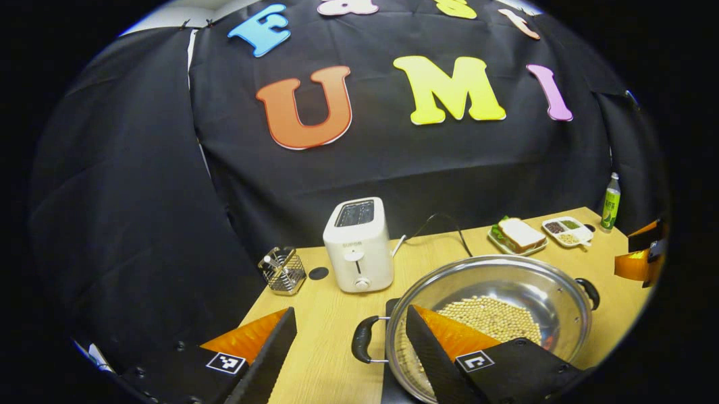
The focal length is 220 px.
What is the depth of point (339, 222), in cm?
47.4
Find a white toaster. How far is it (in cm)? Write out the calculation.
Position in the image: (354, 232)
Edge pixels: (327, 251), (388, 240)
Size in pixels = sqrt((388 - 327)^2 + (251 - 240)^2) = 62 px
Real size ≈ 12.0 cm
Depth = focal length * real size / size in pixels = 220 * 12.0 / 62 = 42.6 cm
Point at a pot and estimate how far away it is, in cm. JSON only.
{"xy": [516, 279], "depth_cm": 26.7}
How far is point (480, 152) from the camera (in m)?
0.587
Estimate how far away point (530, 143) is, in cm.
54.4
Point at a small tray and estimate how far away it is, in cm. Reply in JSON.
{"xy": [505, 249], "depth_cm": 46.6}
